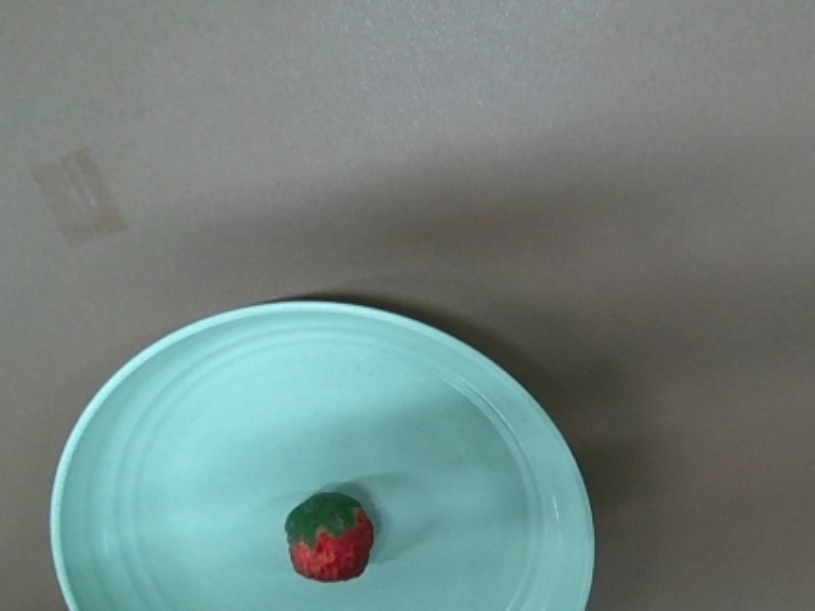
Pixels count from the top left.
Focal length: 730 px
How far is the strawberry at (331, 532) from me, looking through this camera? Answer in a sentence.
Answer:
It's about 260mm away.
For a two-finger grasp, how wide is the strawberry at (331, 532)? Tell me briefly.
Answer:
30mm wide.
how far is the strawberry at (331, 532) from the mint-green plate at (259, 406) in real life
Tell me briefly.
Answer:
Close to 55mm.
